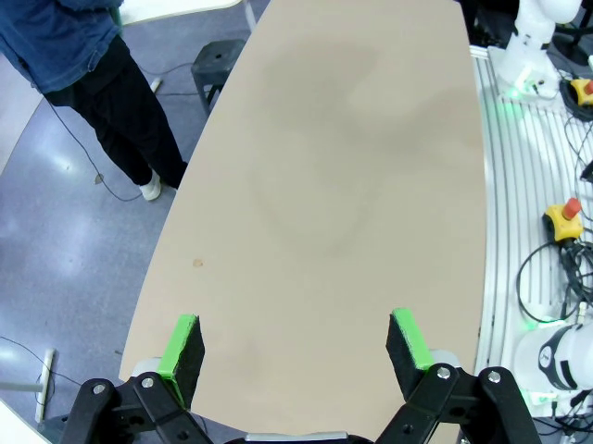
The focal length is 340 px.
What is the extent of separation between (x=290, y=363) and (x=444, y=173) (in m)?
0.433

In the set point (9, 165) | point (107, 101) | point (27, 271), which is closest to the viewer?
point (107, 101)

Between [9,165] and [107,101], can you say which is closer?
[107,101]

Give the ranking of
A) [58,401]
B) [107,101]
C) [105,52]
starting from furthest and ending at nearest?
[58,401] > [107,101] > [105,52]

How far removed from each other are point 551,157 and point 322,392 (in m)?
0.819

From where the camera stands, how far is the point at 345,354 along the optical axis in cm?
49.2

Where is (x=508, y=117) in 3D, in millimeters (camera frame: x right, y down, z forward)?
(593, -310, 771)

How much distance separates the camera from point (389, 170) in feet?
1.973

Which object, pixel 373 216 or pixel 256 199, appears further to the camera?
pixel 256 199

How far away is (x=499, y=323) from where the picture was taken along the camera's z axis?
23.14 inches

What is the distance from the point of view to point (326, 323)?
20.30 inches

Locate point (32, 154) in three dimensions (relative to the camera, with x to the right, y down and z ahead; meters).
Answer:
(-2.241, -0.634, 2.192)

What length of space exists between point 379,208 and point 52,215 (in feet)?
7.358

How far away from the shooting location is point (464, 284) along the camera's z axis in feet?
1.644

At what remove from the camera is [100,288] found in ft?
5.301

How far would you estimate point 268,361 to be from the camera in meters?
0.506

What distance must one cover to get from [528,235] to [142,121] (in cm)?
133.5

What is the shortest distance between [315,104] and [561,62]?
3.752 feet

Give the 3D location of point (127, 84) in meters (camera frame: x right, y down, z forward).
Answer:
(-0.602, -0.514, 1.023)

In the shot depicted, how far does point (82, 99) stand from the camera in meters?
0.979

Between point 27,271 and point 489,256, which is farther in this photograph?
point 27,271

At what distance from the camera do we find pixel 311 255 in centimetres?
56.3

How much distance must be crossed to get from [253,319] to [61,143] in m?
2.539
